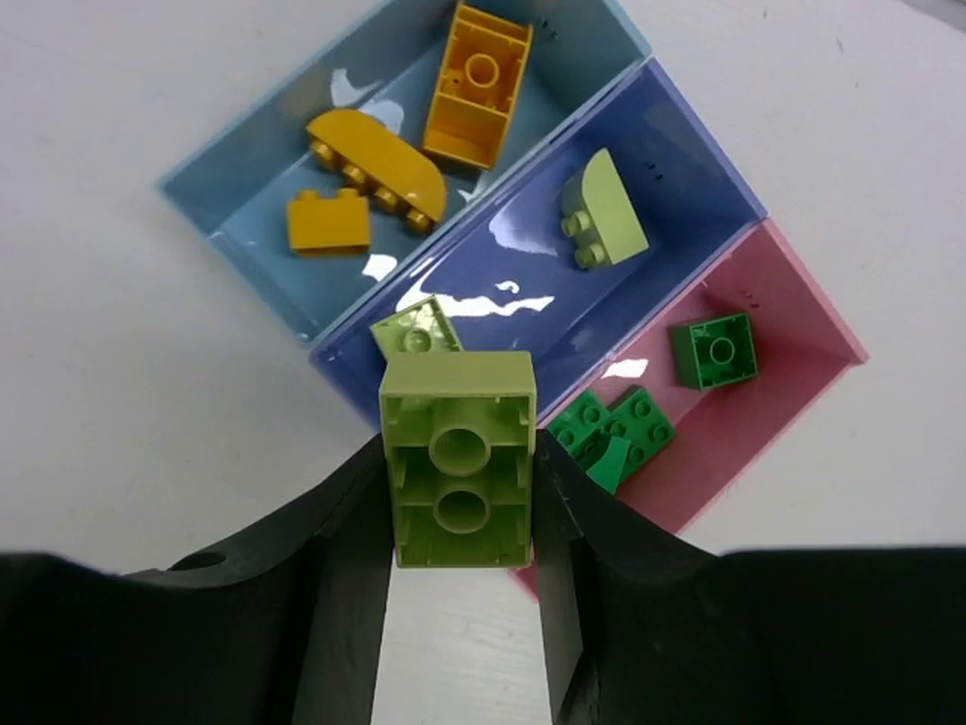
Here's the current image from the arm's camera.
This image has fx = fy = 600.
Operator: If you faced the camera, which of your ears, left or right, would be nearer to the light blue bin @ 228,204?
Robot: right
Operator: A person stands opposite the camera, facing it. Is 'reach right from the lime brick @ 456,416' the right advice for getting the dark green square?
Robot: no
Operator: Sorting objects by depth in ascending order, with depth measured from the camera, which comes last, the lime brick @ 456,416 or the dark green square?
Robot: the dark green square
